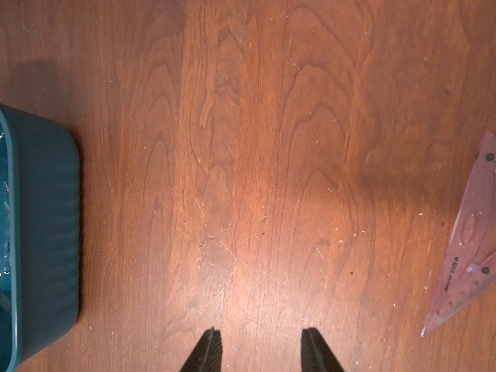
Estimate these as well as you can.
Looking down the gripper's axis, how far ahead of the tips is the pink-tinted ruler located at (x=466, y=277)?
The axial distance from the jaws to the pink-tinted ruler located at (x=466, y=277) is 61 millimetres.

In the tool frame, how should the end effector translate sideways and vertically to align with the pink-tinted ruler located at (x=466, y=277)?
To line the gripper up with the pink-tinted ruler located at (x=466, y=277) in its own frame, it should move 131 millimetres to the right and 21 millimetres down.

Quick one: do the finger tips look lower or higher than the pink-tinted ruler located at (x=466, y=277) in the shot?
In the shot, the finger tips appear lower than the pink-tinted ruler located at (x=466, y=277).

